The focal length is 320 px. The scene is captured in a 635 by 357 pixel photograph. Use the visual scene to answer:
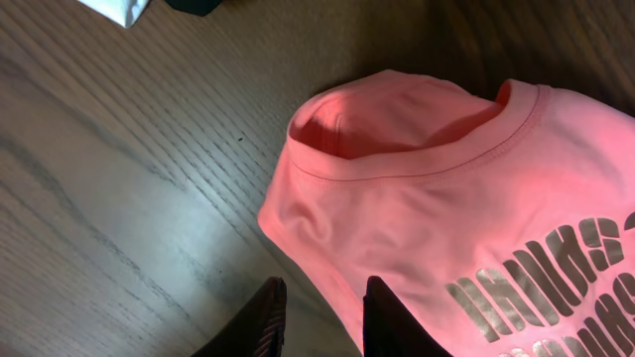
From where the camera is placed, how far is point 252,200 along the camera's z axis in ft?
0.69

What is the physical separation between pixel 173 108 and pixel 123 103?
0.03 meters

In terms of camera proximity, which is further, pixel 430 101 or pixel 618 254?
pixel 618 254

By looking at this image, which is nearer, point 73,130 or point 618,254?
point 73,130

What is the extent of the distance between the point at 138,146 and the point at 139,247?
0.07 m

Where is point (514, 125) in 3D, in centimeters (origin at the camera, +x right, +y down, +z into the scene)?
(11.2, -3.1, 18.4)

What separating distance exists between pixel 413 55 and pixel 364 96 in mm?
39

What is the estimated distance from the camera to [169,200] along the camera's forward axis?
210mm

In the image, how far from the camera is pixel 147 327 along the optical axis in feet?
0.77

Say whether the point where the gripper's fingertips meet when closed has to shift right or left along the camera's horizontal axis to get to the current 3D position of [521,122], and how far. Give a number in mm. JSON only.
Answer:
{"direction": "right", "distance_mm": 116}

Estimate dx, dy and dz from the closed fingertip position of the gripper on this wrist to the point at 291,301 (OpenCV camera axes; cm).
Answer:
(-2.0, 5.5, 13.8)

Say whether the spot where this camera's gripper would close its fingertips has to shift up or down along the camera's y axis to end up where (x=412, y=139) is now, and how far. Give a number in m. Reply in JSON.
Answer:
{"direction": "up", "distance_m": 0.058}

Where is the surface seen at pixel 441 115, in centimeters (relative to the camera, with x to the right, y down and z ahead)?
(7.1, -3.8, 19.0)

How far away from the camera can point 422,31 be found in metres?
0.19

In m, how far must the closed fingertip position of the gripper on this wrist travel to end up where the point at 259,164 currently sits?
0.12

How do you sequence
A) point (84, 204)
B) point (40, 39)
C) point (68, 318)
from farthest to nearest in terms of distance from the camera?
point (68, 318), point (84, 204), point (40, 39)

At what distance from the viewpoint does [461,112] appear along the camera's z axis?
18.8 cm

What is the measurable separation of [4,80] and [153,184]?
0.10 metres

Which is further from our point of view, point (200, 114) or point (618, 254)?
point (618, 254)

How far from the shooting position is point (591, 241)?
0.21 meters

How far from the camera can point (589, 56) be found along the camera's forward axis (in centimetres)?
19.5

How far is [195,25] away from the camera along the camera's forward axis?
0.600ft

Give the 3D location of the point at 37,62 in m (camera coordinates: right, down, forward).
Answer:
(-0.164, -0.068, 0.185)

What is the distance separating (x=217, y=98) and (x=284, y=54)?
0.05 m

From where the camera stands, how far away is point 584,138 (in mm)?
185

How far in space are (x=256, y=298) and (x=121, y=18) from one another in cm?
16.8

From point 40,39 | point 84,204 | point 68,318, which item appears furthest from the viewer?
point 68,318
